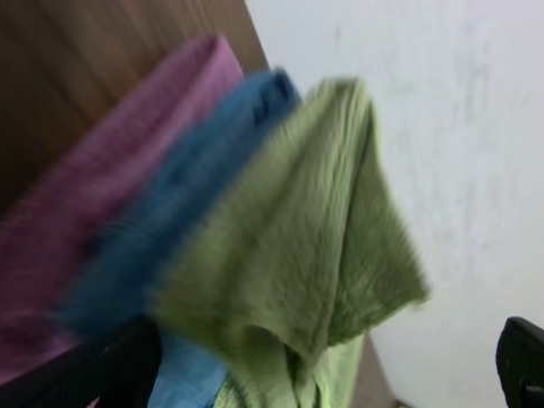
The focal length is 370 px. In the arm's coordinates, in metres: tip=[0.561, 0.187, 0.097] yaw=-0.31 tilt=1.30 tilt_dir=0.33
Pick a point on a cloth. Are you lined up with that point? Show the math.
Cloth: at (36, 244)
Going straight down, the gripper lands at: (89, 315)
Error right in the image: about -0.009 m
Error up in the image: about 0.024 m
Image right, in the arm's axes = (cos(yaw), sin(yaw)) = (cos(-0.31), sin(-0.31)) = (0.952, -0.305)
Image up, in the arm's axes = (-sin(yaw), cos(yaw)) = (0.305, 0.952)
Move = error right * image right + error up * image up = -0.009 * (0.952, -0.305) + 0.024 * (0.305, 0.952) = (-0.001, 0.026) m
Goal = tip + move = (0.561, 0.187) + (-0.001, 0.026) = (0.560, 0.213) m
Length of the move = sqrt((-0.001)^2 + 0.026^2) = 0.026 m
Lined up (within 0.02 m)? 0.026 >= 0.02, so no
